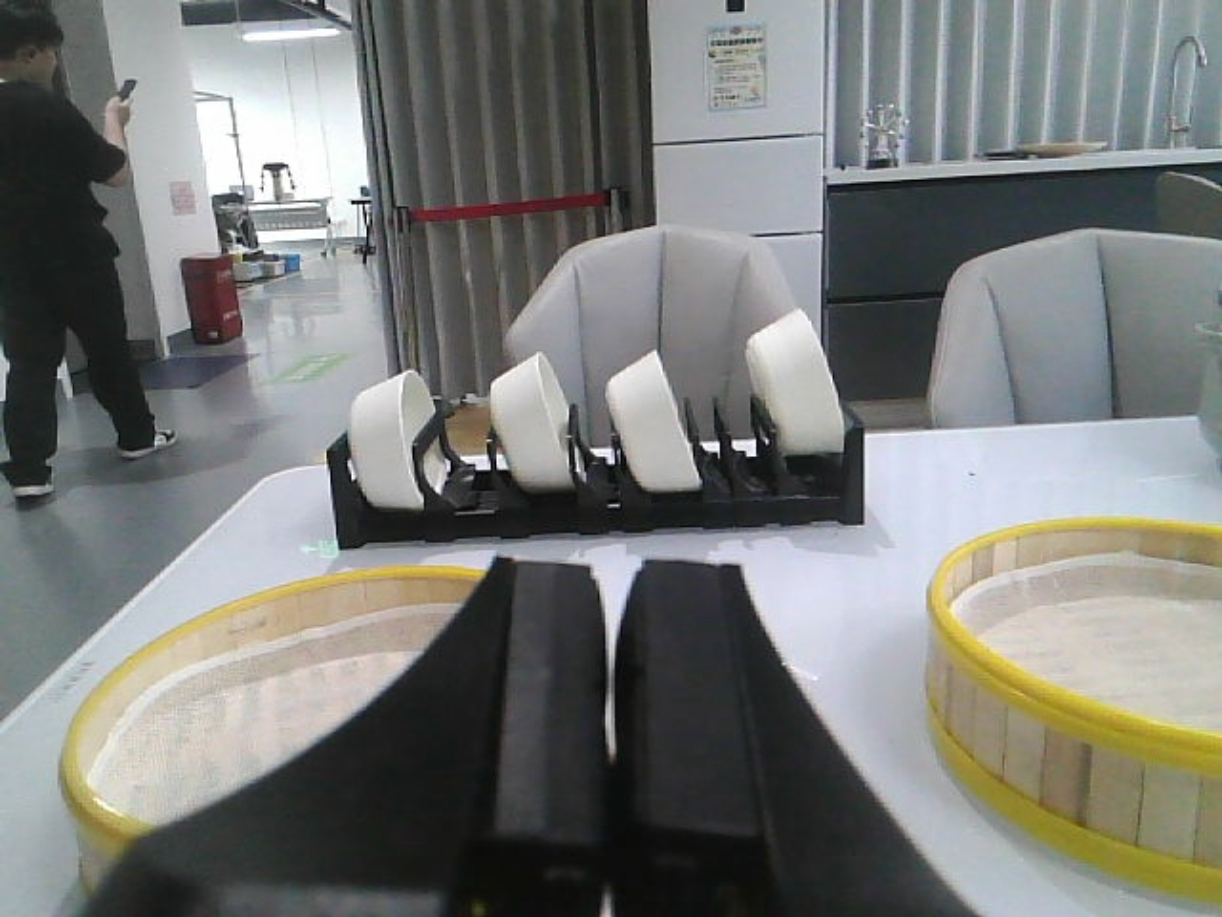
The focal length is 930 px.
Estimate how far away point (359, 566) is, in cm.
68.7
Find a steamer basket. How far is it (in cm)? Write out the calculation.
Position in the image: (235, 692)
Endpoints: (65, 802), (423, 568)
Size in pixels = √((423 - 65)² + (802 - 568)²) = 428 px
True size ≈ 20.8 cm
Depth = focal length × true size / size in pixels = 930 × 20.8 / 428 = 45.2 cm
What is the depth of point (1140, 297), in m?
1.089
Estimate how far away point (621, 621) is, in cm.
10.9
